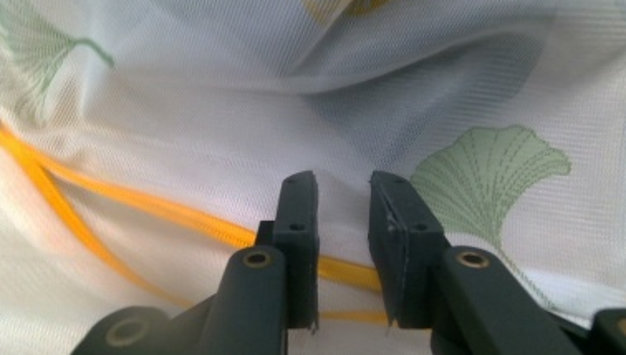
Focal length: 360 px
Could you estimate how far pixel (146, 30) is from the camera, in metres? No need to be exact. Its depth is about 0.13 metres.
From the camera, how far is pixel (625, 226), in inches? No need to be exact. Maybe 4 inches.
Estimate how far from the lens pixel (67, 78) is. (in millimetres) Around 139 millimetres.
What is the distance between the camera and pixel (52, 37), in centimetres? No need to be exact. I'd say 14 centimetres.
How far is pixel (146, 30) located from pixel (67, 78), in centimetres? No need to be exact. That's roughly 4 centimetres.
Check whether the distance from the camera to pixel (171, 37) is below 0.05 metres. No
